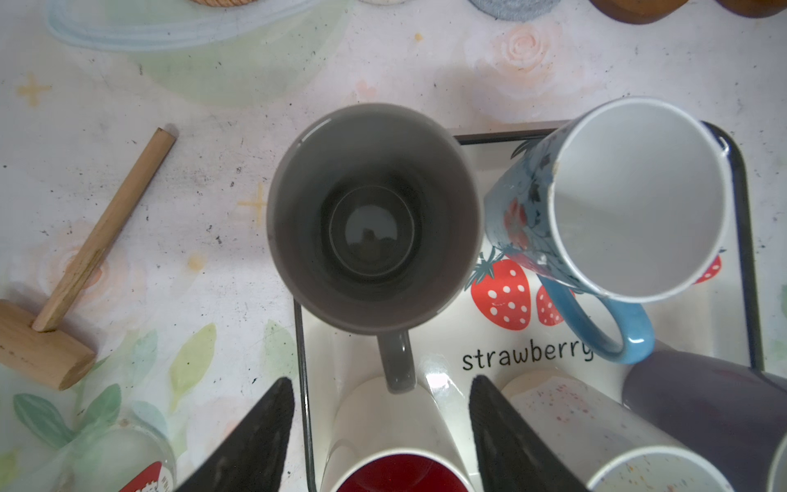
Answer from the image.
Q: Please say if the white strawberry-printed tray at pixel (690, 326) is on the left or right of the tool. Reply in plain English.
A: With respect to the fingers, the white strawberry-printed tray at pixel (690, 326) is located on the right.
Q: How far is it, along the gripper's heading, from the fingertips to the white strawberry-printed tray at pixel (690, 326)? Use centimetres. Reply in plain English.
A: To be level with the white strawberry-printed tray at pixel (690, 326), the gripper must still advance 10.7 centimeters.
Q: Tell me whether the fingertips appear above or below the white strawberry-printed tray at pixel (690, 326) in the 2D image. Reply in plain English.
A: The fingertips appear below the white strawberry-printed tray at pixel (690, 326) in the 2D image.
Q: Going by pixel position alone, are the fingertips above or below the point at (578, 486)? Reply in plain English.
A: The fingertips appear above the point at (578, 486) in the picture.
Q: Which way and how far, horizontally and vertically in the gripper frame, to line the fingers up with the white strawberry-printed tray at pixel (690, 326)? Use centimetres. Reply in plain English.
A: The in-plane displacement from the gripper axis to the white strawberry-printed tray at pixel (690, 326) amounts to 25.4 centimeters to the right and 7.5 centimeters down.
